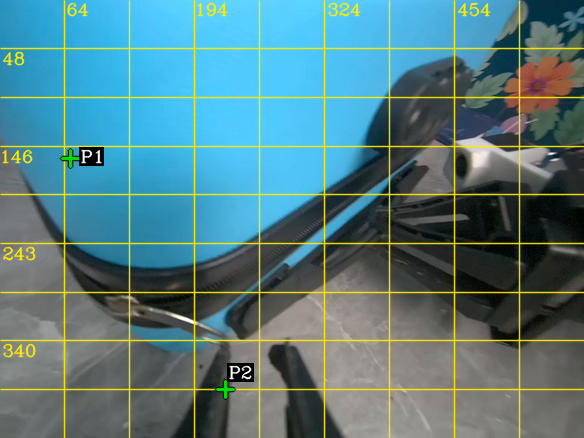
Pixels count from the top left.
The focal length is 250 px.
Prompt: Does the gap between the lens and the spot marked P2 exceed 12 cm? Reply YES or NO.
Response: NO

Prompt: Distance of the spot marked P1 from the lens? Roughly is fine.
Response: 5 cm

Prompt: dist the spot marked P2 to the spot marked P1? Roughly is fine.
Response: 8 cm

